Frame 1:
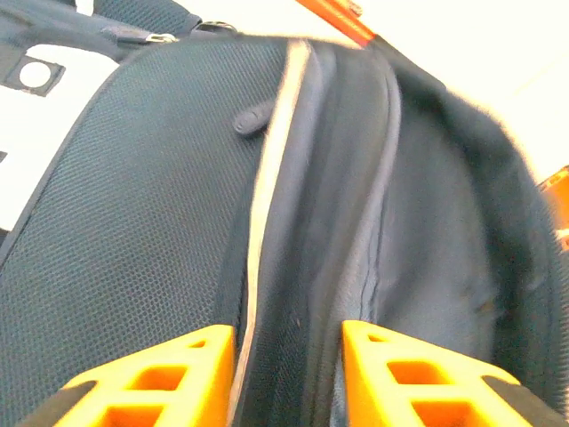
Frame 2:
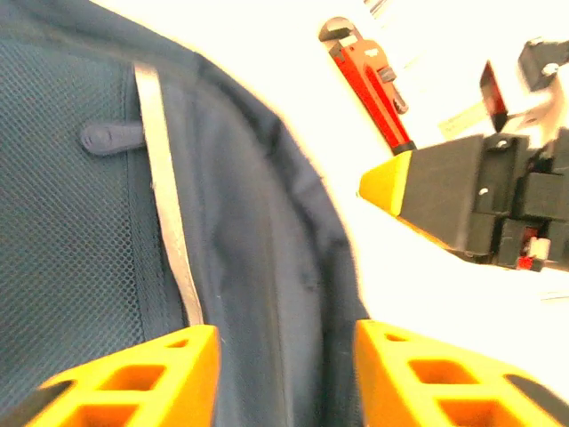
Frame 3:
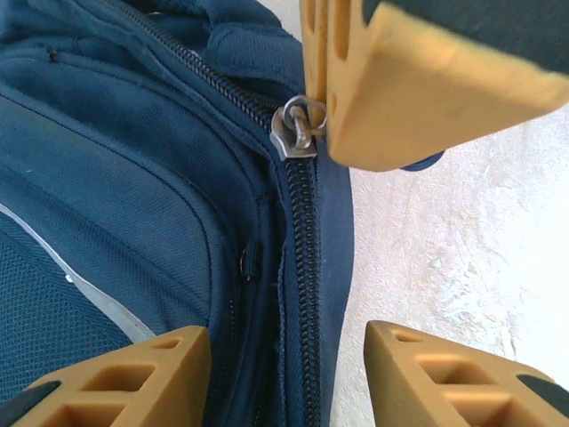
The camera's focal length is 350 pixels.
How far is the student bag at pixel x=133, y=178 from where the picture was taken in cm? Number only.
11.7
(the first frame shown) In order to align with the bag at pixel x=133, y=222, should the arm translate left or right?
left
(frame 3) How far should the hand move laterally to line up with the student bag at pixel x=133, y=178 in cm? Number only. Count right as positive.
-5.1
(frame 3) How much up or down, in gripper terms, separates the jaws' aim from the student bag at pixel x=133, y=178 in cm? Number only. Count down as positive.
-3.1
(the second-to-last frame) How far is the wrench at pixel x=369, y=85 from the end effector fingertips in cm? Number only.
35.7
